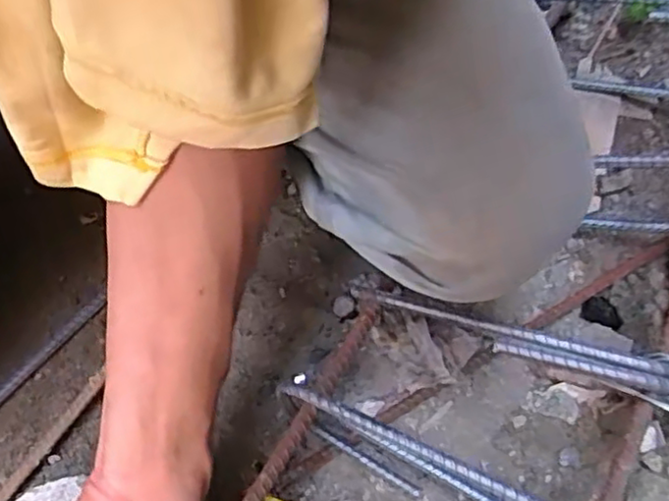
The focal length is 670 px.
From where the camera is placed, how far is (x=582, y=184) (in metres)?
0.38

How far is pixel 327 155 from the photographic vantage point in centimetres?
35.9

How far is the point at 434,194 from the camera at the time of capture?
338 millimetres

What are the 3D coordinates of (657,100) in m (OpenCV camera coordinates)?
(0.281, -0.125, 0.662)

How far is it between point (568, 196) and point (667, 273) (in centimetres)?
22.4

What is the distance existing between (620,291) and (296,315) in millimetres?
252

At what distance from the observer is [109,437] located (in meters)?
0.32

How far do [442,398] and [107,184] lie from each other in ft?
0.97

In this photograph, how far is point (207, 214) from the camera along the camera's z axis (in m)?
0.32

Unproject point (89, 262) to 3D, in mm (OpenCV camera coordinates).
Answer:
(-205, 11, 541)

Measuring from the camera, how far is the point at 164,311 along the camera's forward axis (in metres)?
0.32

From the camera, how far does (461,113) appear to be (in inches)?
13.55

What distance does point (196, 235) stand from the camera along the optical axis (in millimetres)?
316

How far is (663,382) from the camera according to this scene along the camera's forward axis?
1.283 ft

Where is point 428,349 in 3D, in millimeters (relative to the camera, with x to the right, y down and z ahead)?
(66, 74, 492)

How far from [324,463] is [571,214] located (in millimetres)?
232

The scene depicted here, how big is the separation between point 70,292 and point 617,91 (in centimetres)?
51.1
